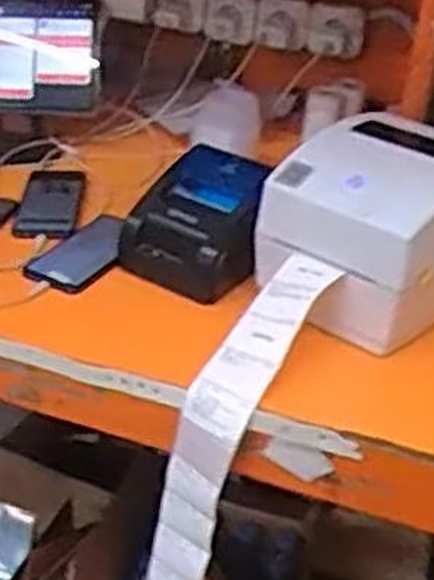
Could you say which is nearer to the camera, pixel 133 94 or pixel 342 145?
pixel 342 145

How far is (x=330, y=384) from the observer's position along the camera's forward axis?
94.3 cm

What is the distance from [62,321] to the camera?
1017 mm

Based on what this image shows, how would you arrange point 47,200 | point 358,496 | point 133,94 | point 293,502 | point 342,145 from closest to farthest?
1. point 358,496
2. point 342,145
3. point 47,200
4. point 133,94
5. point 293,502

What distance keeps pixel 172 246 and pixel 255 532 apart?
665 millimetres

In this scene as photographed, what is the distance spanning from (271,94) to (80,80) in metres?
0.283

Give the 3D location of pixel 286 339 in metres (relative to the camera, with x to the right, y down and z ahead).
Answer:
(0.064, 0.046, 0.895)

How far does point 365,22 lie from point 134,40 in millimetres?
342

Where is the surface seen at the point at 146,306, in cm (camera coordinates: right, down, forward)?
(-7.6, 1.8, 102.3)

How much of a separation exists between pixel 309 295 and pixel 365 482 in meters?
0.180

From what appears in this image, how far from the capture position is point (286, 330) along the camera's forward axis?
2.940 feet

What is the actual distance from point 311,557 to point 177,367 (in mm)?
616

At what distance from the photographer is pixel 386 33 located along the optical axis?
4.656ft

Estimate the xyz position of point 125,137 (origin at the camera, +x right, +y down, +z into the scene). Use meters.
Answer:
(-0.130, -0.217, 1.351)

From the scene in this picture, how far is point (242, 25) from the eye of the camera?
4.643 feet

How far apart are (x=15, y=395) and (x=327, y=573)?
757 mm

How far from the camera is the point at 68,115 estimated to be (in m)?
1.309

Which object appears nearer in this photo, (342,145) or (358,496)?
(358,496)

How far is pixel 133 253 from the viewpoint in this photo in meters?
1.027

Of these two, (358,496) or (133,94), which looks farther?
(133,94)

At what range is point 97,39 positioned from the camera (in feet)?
4.295

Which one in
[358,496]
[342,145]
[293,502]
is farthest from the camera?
[293,502]

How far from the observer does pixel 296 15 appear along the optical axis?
1415 mm
